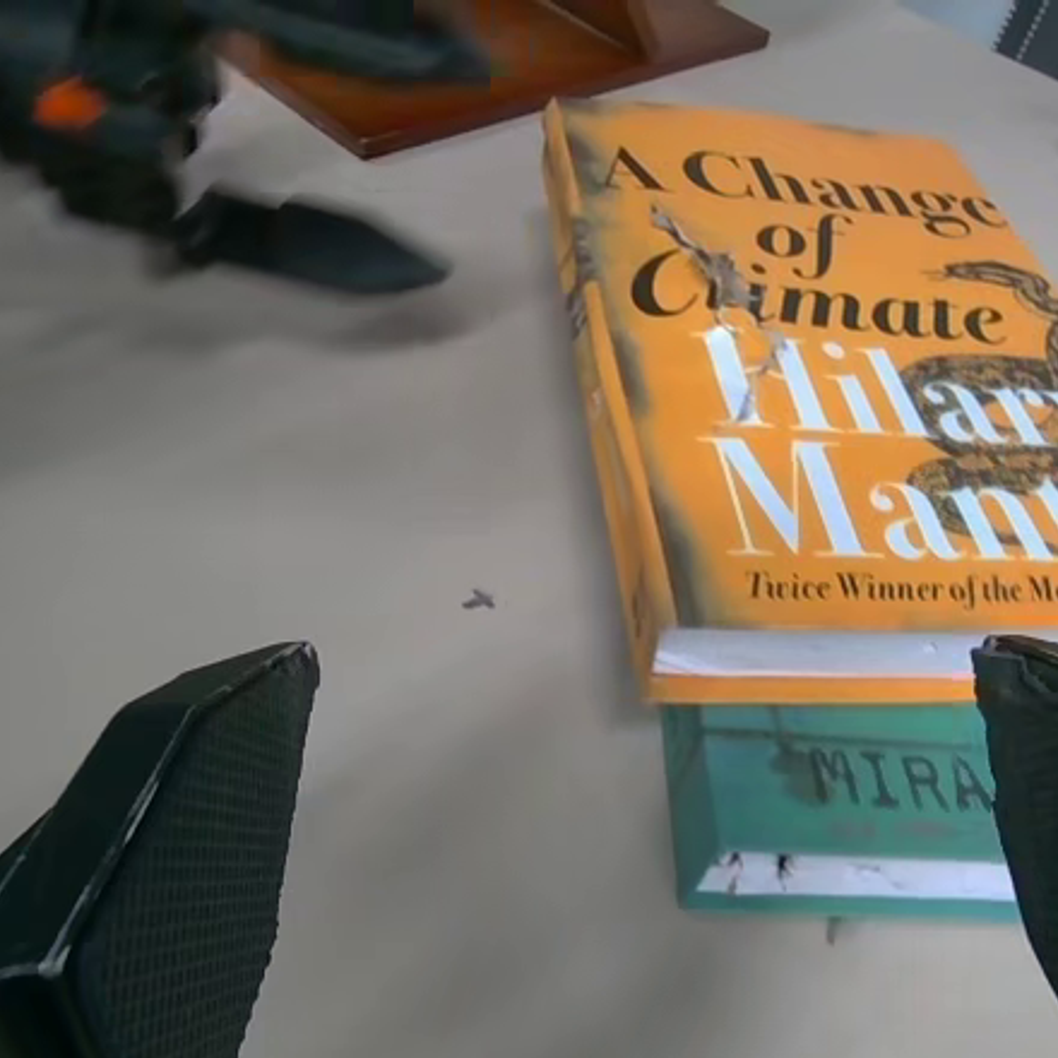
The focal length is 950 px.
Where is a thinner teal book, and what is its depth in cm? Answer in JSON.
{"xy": [837, 811], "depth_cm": 20.1}
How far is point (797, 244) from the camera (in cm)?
29.0
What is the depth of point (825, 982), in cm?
20.2
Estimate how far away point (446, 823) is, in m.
0.211
